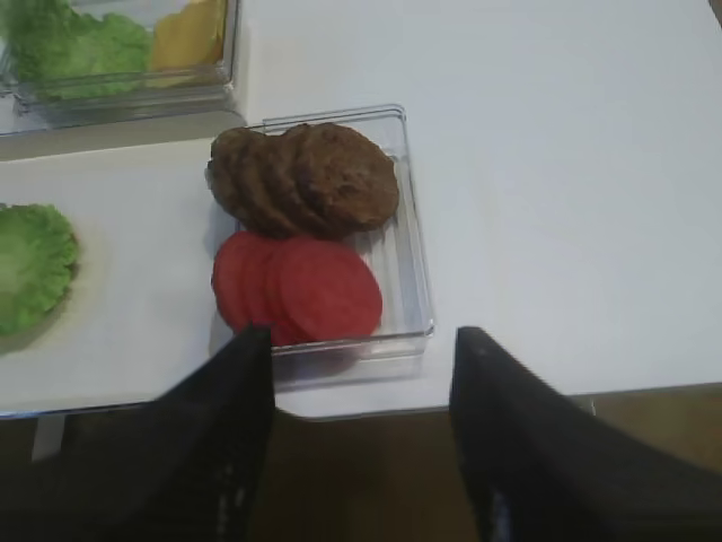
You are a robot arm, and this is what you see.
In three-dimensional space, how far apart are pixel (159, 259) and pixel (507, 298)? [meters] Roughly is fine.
0.27 meters

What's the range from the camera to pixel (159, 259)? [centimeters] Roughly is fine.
45 centimeters

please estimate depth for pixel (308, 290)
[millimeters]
370 millimeters

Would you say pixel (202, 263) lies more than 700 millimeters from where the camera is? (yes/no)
no

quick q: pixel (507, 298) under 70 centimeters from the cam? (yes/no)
yes

